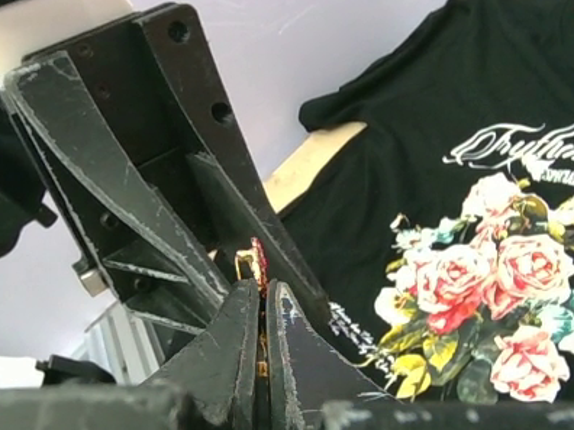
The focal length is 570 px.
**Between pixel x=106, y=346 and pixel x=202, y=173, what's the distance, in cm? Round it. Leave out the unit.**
57

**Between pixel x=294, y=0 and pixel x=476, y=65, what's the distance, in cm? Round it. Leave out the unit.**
24

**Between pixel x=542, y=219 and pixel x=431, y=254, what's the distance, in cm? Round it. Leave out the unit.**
9

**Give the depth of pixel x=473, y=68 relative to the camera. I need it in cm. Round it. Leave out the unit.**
63

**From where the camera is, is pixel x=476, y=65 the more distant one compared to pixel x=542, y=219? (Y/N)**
Y.

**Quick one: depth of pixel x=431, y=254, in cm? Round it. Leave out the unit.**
50

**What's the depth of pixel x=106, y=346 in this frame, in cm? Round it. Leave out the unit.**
72

